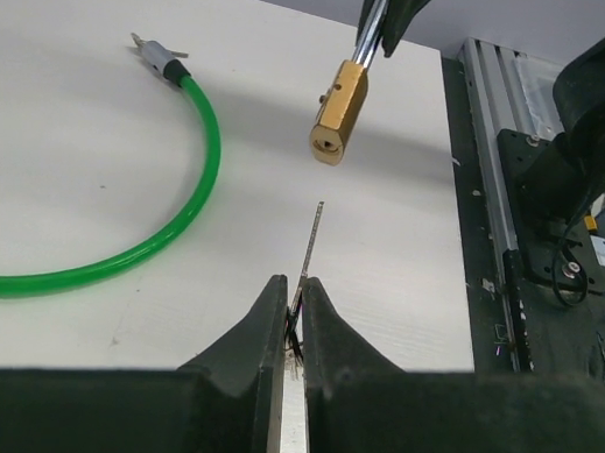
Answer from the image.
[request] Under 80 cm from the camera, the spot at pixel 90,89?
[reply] yep
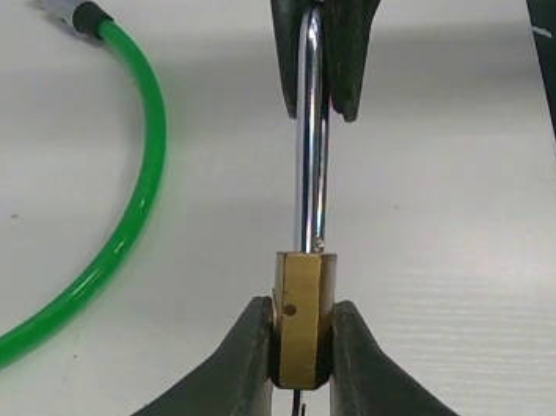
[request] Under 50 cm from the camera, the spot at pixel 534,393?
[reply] yep
